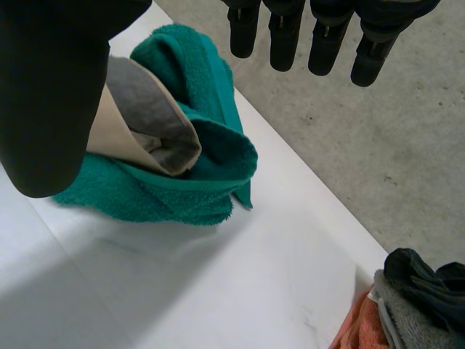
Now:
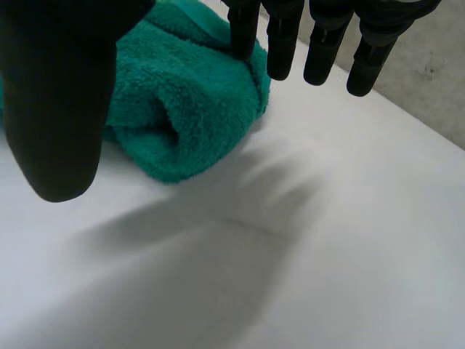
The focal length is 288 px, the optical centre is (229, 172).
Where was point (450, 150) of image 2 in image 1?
[314, 183]
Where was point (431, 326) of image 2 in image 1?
[250, 321]
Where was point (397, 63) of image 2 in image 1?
[287, 106]
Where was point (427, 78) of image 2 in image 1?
[307, 123]
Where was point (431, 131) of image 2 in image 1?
[305, 166]
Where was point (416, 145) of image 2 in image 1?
[288, 178]
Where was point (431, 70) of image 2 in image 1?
[310, 118]
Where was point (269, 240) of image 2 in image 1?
[138, 256]
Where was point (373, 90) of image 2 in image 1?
[268, 124]
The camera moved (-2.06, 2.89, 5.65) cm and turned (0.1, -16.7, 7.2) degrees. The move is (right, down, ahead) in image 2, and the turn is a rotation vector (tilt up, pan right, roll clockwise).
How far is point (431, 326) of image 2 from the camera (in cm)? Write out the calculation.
In image 1: (250, 321)
Lens distortion: small
Corrected for the turn = (250, 321) rotated by (-0.1, 16.7, -7.2) degrees = (359, 324)
Disparity in x = 359 − 431 = -72 px
Pixels from centre = 359 − 229 = 130 px
Depth = (focal length × move right − pixels from centre × move ahead) ÷ disparity = (288 × (-2.06) − 130 × 5.65) ÷ (-72) = (-593.28 − 734.5) ÷ (-72) = -1327.78 ÷ (-72) = 18.4 cm
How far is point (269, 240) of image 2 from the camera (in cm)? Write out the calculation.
In image 1: (138, 256)
Lens distortion: small
Corrected for the turn = (138, 256) rotated by (-0.1, 16.7, -7.2) degrees = (235, 258)
Disparity in x = 235 − 269 = -34 px
Pixels from centre = 235 − 229 = 6 px
Depth = (focal length × move right − pixels from centre × move ahead) ÷ disparity = (288 × (-2.06) − 6 × 5.65) ÷ (-34) = (-593.28 − 33.9) ÷ (-34) = -627.18 ÷ (-34) = 18.4 cm
